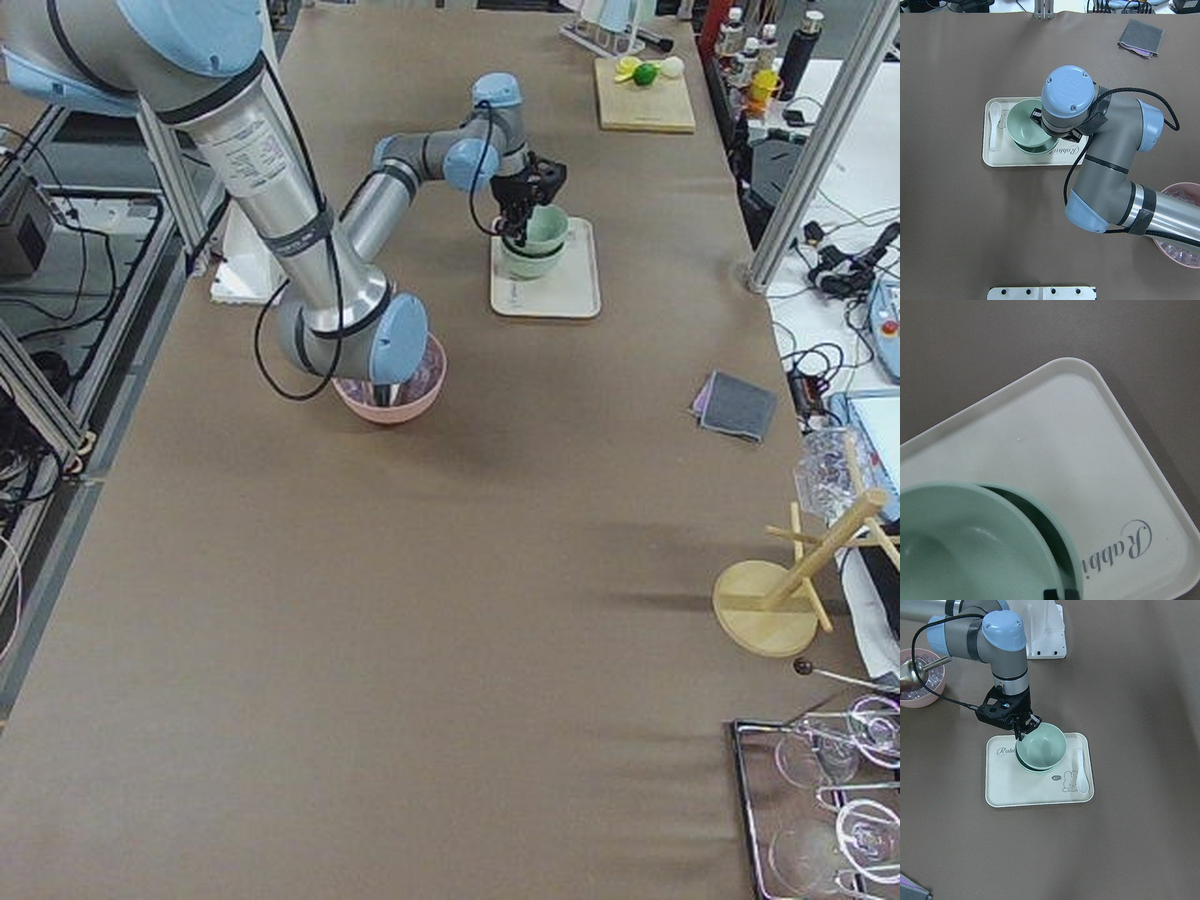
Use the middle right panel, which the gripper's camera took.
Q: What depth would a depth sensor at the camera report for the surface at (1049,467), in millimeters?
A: 262 mm
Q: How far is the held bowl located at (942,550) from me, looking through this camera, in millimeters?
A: 195 mm
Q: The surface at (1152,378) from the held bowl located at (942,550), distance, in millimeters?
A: 225 mm
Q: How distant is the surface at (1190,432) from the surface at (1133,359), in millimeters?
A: 83 mm
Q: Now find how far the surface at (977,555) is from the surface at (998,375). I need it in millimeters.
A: 169 mm
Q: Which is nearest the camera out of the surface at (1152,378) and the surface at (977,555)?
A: The surface at (977,555)
